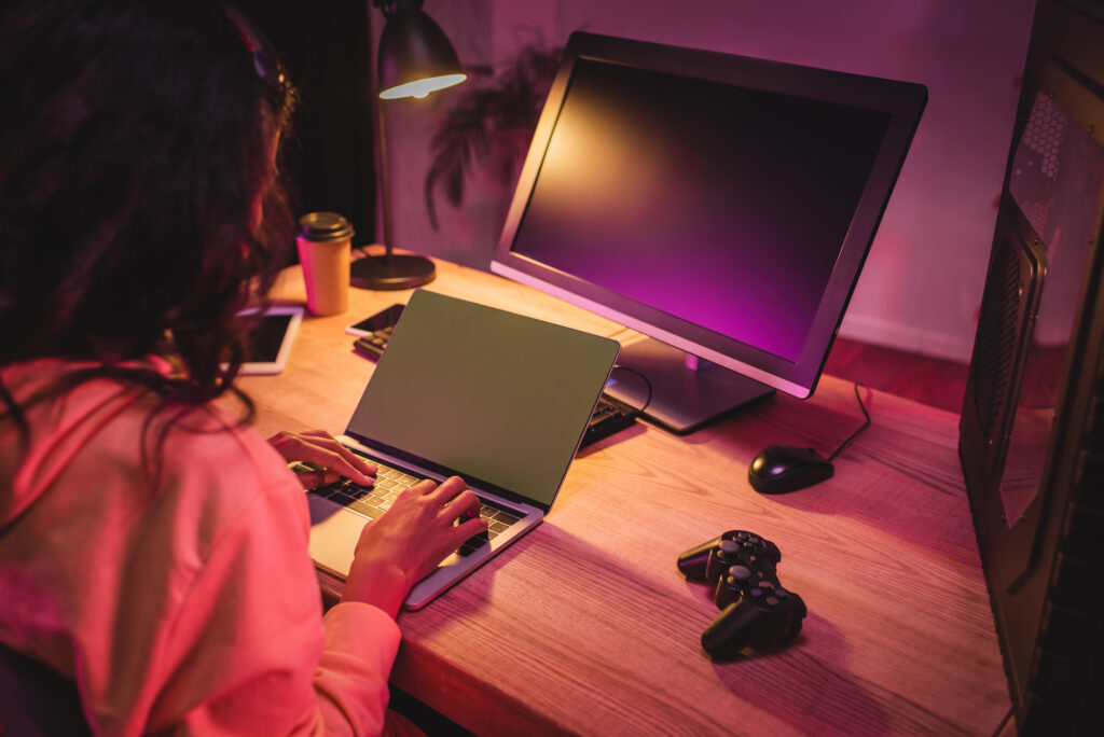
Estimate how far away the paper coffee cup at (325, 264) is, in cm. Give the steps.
Edges: (328, 212), (319, 317)
True size ≈ 18.0 cm
Apparent size = sqrt((328 - 319)^2 + (317 - 212)^2) = 105 px
Focal length ≈ 790 px
Depth = focal length * true size / apparent size = 790 * 18.0 / 105 = 135.4 cm
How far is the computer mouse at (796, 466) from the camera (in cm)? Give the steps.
Edges: (748, 469), (834, 469)
True size ≈ 10.3 cm
Apparent size = 834 - 748 = 86 px
Depth = focal length * true size / apparent size = 790 * 10.3 / 86 = 94.6 cm
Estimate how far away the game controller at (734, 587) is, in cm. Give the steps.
Edges: (726, 532), (761, 651)
True size ≈ 11.4 cm
Apparent size = sqrt((761 - 726)^2 + (651 - 532)^2) = 124 px
Depth = focal length * true size / apparent size = 790 * 11.4 / 124 = 72.6 cm
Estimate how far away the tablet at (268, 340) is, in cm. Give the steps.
Edges: (282, 305), (257, 375)
True size ≈ 11.8 cm
Apparent size = sqrt((282 - 257)^2 + (375 - 305)^2) = 74 px
Depth = focal length * true size / apparent size = 790 * 11.8 / 74 = 126.0 cm
